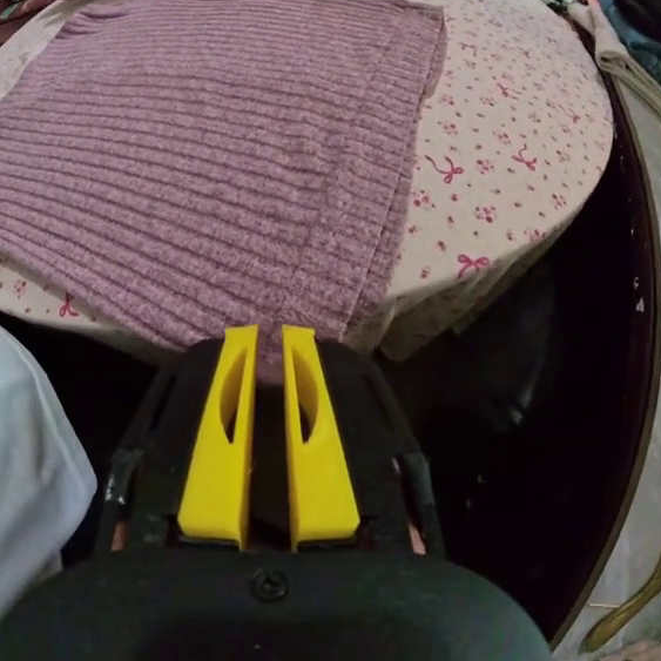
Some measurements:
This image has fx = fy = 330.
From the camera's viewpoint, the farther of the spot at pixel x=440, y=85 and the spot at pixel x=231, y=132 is the spot at pixel x=440, y=85.
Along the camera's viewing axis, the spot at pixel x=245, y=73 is 0.272 metres out.
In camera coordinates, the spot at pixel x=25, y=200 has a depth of 0.235 metres.
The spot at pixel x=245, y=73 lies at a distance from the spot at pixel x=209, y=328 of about 0.269 metres.
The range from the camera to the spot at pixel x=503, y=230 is 0.248 metres.
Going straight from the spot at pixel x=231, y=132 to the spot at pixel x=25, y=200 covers 0.240 metres.
